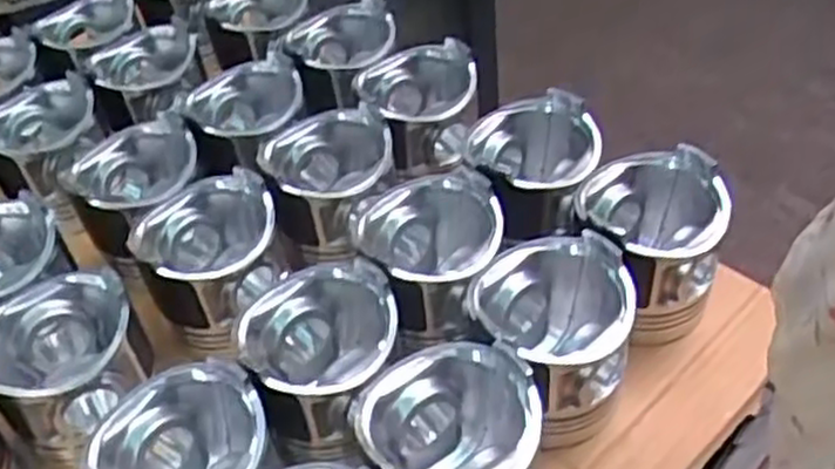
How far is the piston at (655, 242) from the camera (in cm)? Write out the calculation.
Endpoints: (653, 151), (653, 345)
Actual size ~ 11.2 cm
Size in pixels = 345 - 151 = 194 px
Focal length ~ 860 px
Distance from the camera = focal length * actual size / size in pixels = 860 * 11.2 / 194 = 49.6 cm
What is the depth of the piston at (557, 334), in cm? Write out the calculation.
Endpoints: (500, 253), (598, 432)
Actual size ~ 10.8 cm
Size in pixels = sqrt((598 - 500)**2 + (432 - 253)**2) = 204 px
Distance from the camera = focal length * actual size / size in pixels = 860 * 10.8 / 204 = 45.5 cm
